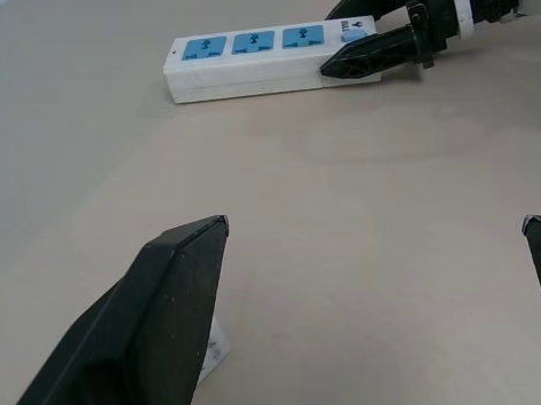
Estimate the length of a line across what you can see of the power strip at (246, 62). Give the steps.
True size ≈ 13.5 cm
Edge pixels: (164, 72), (334, 53)
Apparent size = √((334 - 164)² + (72 - 53)²) = 171 px
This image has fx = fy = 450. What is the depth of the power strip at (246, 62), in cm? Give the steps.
Depth = focal length · true size / apparent size = 450 · 13.5 / 171 = 35.5 cm
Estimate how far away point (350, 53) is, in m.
0.34
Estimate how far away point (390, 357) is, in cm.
20.8
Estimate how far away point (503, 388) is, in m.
0.19
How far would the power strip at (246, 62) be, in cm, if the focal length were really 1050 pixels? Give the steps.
Depth = focal length · true size / apparent size = 1050 · 13.5 / 171 = 82.9 cm
